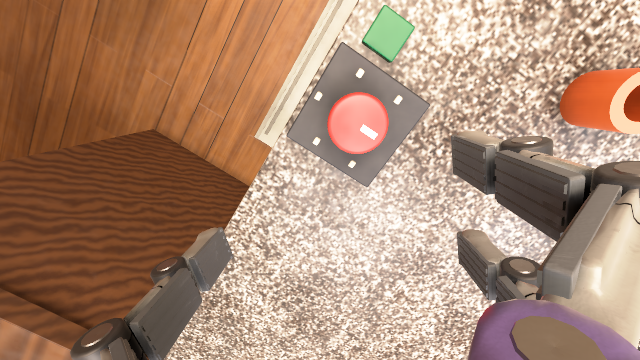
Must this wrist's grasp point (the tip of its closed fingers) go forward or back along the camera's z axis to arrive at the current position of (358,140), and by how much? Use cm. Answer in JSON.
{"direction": "forward", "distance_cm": 9.4}

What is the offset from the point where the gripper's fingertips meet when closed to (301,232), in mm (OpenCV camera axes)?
(-32, 42, 178)

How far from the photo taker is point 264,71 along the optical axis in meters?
1.107

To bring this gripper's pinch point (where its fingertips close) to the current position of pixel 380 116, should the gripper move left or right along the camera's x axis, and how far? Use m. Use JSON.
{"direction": "right", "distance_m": 0.046}

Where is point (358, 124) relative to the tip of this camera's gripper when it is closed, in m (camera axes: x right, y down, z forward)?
(0.027, -0.075, 0.089)

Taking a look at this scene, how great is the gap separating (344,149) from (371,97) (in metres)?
0.052

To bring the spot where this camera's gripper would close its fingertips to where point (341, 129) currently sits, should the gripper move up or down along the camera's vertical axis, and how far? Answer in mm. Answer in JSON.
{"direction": "up", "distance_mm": 71}

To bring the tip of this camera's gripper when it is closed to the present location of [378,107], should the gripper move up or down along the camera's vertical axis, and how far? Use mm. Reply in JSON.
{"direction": "up", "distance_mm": 88}

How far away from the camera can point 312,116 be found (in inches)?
10.37

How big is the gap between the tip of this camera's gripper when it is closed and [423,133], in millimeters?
180

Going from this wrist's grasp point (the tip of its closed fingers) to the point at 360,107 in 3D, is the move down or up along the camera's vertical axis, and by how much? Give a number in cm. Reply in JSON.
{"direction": "up", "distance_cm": 8.9}

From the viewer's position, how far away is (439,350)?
0.374 m

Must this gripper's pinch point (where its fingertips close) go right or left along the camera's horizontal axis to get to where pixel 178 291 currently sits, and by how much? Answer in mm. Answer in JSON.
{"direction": "left", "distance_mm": 68}

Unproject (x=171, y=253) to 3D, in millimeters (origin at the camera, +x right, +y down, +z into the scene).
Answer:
(-420, 208, 728)

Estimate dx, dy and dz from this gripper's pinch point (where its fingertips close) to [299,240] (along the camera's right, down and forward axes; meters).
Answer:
(-0.034, 0.053, 0.182)

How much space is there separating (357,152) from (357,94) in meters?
0.052

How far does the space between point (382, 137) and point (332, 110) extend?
52mm

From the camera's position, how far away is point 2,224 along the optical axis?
555 mm

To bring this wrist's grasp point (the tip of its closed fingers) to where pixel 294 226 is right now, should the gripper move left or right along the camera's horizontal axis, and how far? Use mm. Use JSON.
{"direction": "left", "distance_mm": 40}

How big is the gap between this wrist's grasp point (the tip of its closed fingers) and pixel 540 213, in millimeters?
91
